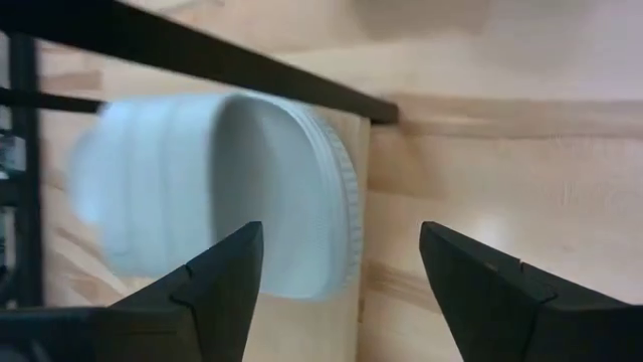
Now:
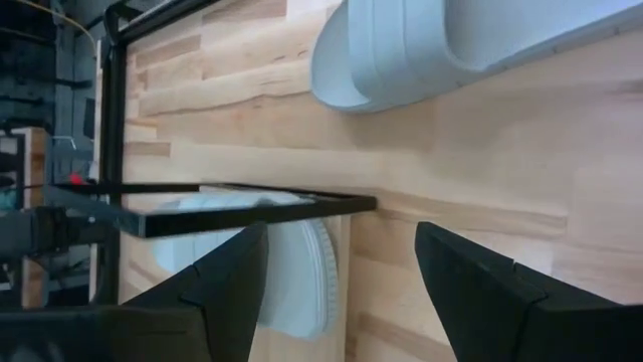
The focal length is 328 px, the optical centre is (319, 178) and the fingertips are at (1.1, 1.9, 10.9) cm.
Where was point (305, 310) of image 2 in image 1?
[311, 261]
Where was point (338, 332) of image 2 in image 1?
[353, 293]
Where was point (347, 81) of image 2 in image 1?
out of view
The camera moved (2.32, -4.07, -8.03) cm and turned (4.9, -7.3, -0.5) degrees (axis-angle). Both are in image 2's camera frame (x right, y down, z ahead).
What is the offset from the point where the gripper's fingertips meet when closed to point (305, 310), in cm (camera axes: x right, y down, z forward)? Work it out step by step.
Same point in image 1: (311, 261)
Lens distortion: small
Without the rotation = (311, 261) rotated by (-4.9, 7.3, 0.5) degrees = (352, 292)
Shift in x = 352 − 305 = 47 px
Pixels from centre = 352 − 319 = 33 px
Depth = (focal length × move right − pixels from centre × move ahead) ÷ shift = (328 × 2.32 − 33 × (-8.03)) ÷ 47 = (760.96 − (-264.99)) ÷ 47 = 1025.95 ÷ 47 = 21.8 cm
Right of the camera = (x − centre x) × depth ÷ focal length = (305 − 319) × 21.8 ÷ 328 = -0.9 cm
Down from the camera = (y − centre y) × depth ÷ focal length = (310 − 178) × 21.8 ÷ 328 = 8.8 cm
Offset = (right, down, depth) − fingertips = (-0.9, 8.8, 21.8) − (1.1, 1.9, 10.9) = (-2.0, 6.9, 10.9) cm
Between the fingers? no
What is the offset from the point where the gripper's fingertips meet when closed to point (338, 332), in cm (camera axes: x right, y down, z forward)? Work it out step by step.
Same point in image 1: (353, 293)
Lens distortion: small
Without the rotation = (353, 293) rotated by (-4.9, 7.3, 0.5) degrees = (397, 329)
Shift in x = 397 − 338 = 59 px
Pixels from centre = 397 − 319 = 78 px
Depth = (focal length × move right − pixels from centre × move ahead) ÷ shift = (328 × 2.32 − 78 × (-8.03)) ÷ 59 = (760.96 − (-626.34)) ÷ 59 = 1387.3 ÷ 59 = 23.5 cm
Right of the camera = (x − centre x) × depth ÷ focal length = (338 − 319) × 23.5 ÷ 328 = 1.4 cm
Down from the camera = (y − centre y) × depth ÷ focal length = (332 − 178) × 23.5 ÷ 328 = 11.0 cm
Offset = (right, down, depth) − fingertips = (1.4, 11.0, 23.5) − (1.1, 1.9, 10.9) = (0.3, 9.1, 12.6) cm
Between the fingers? no
